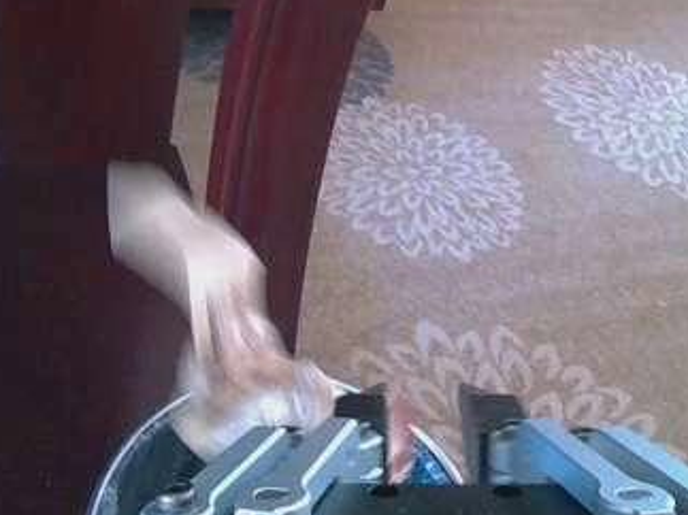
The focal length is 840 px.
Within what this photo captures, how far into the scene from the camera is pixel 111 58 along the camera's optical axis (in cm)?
82.3

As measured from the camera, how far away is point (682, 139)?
4.573 feet

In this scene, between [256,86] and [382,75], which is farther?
[382,75]

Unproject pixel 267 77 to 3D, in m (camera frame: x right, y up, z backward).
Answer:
(-0.043, 0.102, -0.468)

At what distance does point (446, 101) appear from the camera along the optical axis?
1.301m

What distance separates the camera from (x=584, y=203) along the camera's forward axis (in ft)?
3.934

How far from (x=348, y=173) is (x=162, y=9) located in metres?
0.383

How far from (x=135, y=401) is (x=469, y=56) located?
3.039 ft

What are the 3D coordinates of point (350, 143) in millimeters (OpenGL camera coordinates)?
(10, 160, -1163)

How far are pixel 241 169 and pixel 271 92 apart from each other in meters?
0.058

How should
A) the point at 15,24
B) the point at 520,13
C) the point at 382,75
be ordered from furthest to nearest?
the point at 520,13 > the point at 382,75 > the point at 15,24

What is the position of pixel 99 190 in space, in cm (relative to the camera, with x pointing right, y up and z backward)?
(-25.4, 7.1, -88.1)

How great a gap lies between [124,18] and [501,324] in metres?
0.538

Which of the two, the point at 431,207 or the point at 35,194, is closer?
the point at 35,194

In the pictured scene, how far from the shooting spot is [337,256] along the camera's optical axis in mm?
1001

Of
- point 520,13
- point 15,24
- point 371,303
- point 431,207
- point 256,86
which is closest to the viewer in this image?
point 256,86

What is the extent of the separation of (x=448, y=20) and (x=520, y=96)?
0.234 meters

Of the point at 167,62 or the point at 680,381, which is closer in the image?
the point at 167,62

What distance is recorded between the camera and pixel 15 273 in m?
0.785

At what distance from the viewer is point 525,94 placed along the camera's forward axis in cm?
137.1

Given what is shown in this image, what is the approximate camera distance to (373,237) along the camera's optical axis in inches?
40.97

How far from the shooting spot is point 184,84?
1157mm

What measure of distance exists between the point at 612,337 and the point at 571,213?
0.729 feet
